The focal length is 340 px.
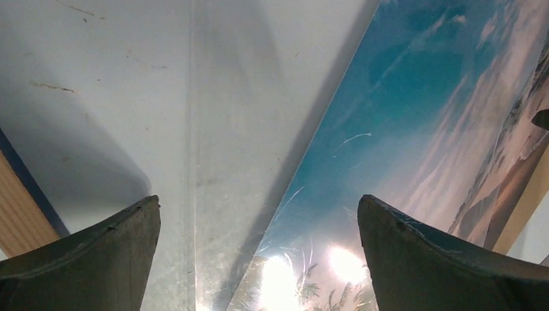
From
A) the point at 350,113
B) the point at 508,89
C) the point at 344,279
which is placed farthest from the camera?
the point at 508,89

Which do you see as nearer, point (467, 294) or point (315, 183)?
point (467, 294)

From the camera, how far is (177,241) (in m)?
0.162

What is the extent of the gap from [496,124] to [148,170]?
28.4cm

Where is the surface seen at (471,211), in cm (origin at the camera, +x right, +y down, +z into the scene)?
(17.9, 5.1, 31.3)

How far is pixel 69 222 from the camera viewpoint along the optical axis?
5.21 inches

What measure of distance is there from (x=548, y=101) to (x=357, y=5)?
0.885 ft

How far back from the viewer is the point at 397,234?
107mm

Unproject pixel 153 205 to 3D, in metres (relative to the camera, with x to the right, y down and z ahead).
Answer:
(-0.050, 0.021, 0.138)

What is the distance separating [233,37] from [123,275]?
104mm

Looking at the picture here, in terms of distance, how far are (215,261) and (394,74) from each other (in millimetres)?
149

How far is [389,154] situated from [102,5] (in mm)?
180

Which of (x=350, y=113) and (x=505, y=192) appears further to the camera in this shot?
(x=505, y=192)

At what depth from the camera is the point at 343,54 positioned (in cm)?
18.2

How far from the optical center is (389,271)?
11.3 cm

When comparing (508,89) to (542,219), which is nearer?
(508,89)

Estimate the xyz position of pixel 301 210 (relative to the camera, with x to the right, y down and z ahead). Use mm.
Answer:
(15, 32, 196)

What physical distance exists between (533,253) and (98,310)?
53.6 centimetres

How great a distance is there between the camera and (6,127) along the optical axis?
113mm

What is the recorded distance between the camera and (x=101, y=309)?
0.304ft

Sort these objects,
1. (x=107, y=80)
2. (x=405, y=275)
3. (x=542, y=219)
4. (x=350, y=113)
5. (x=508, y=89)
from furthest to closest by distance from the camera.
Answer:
(x=542, y=219)
(x=508, y=89)
(x=350, y=113)
(x=107, y=80)
(x=405, y=275)

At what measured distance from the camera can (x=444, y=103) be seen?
24.2cm

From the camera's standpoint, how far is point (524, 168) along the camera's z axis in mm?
350
